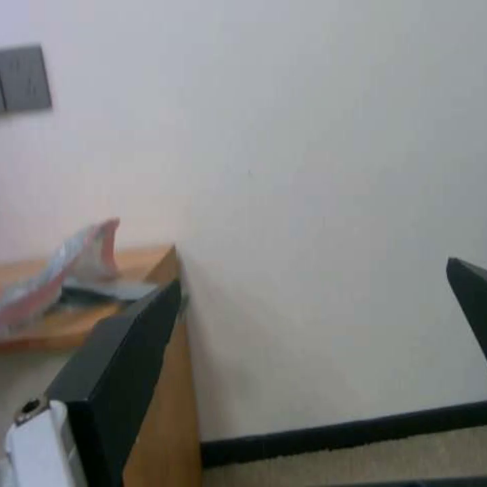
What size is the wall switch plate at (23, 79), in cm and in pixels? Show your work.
Real size ≈ 8.9 cm
Edges: (1, 83), (46, 75)
Apparent size = sqrt((46 - 1)^2 + (83 - 75)^2) = 46 px
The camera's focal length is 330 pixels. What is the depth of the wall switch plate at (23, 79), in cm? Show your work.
Depth = focal length * real size / apparent size = 330 * 8.9 / 46 = 63.8 cm
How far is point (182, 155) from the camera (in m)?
0.70
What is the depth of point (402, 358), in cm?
84.0
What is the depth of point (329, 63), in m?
0.68
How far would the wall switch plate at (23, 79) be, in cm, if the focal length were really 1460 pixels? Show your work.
Depth = focal length * real size / apparent size = 1460 * 8.9 / 46 = 282.5 cm
